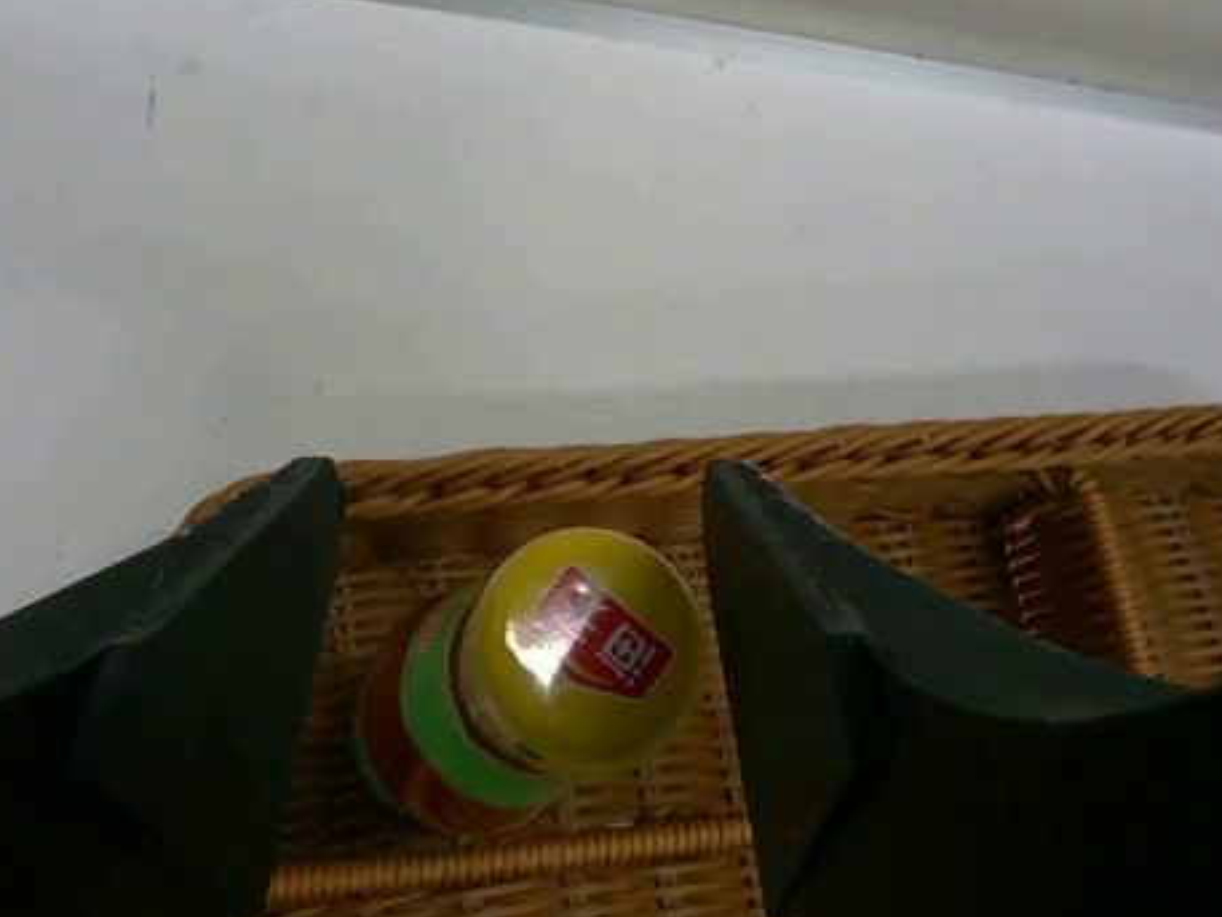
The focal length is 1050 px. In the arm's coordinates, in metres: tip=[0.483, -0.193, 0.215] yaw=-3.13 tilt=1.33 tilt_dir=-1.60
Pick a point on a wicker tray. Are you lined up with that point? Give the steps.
Wicker tray: at (1185, 546)
Spot straight below the gripper: (434, 692)
Gap right in the picture: about 0.263 m
Gap up in the picture: about 0.052 m
Picture right, in the arm's axes = (cos(yaw), sin(yaw)) = (cos(-3.13), sin(-3.13)) = (-1.000, -0.012)
Picture up, in the arm's axes = (-sin(yaw), cos(yaw)) = (0.012, -1.000)
Move = gap right * picture right + gap up * picture up = 0.263 * (-1.000, -0.012) + 0.052 * (0.012, -1.000) = (-0.262, -0.055) m
New position = tip + move = (0.483, -0.193) + (-0.262, -0.055) = (0.221, -0.248) m
Distance to move = sqrt((-0.262)^2 + (-0.055)^2) = 0.268 m
Lined up (within 0.02 m)? 0.268 >= 0.02, so no
